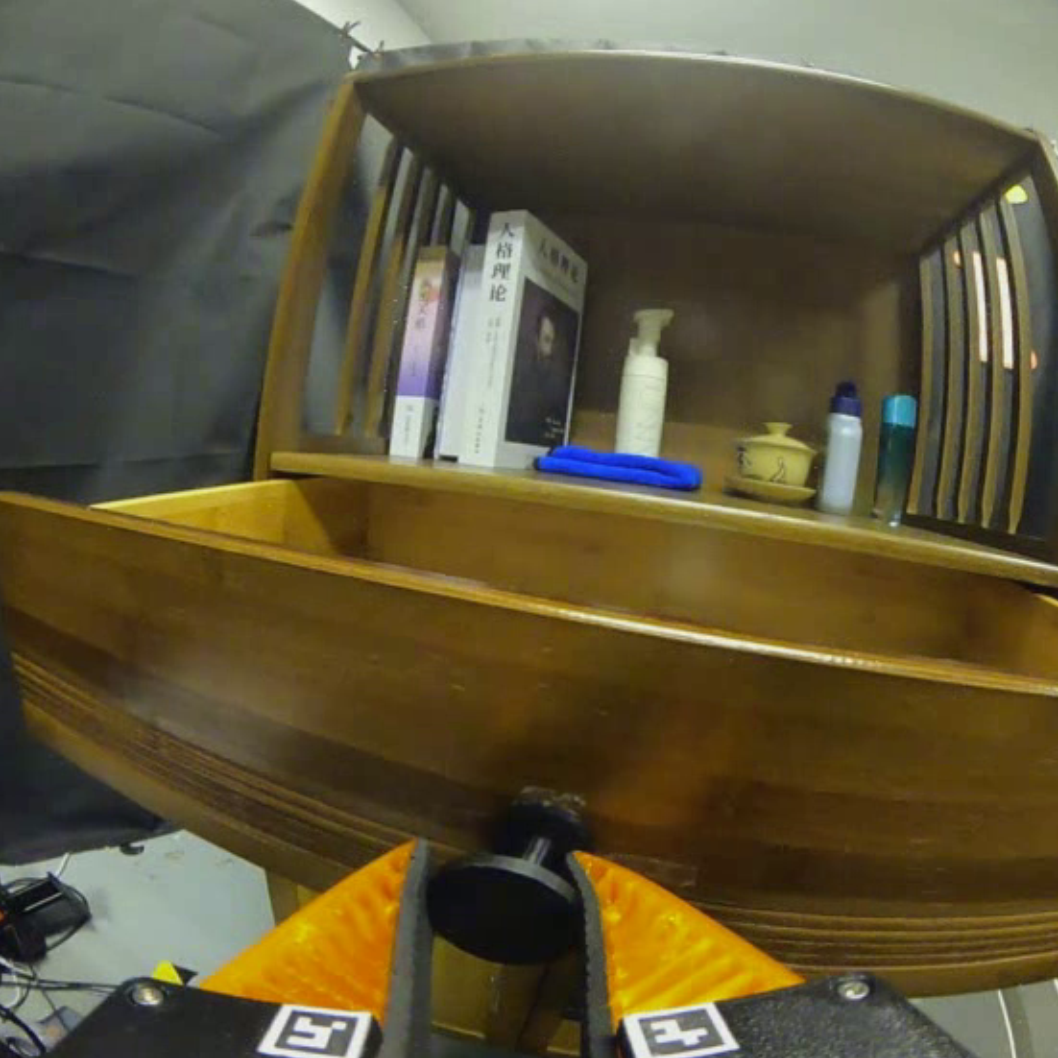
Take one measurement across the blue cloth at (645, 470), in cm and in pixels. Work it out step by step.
Actual size ≈ 13.9 cm
Endpoints: (545, 457), (701, 478)
Size in pixels = √((701 - 545)² + (478 - 457)²) = 157 px
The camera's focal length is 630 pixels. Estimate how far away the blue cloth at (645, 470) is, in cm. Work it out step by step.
Distance = focal length · actual size / size in pixels = 630 · 13.9 / 157 = 55.8 cm
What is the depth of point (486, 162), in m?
0.50
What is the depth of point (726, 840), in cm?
14.0
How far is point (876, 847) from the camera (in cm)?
12.9
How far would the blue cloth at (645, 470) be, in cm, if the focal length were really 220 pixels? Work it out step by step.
Distance = focal length · actual size / size in pixels = 220 · 13.9 / 157 = 19.5 cm
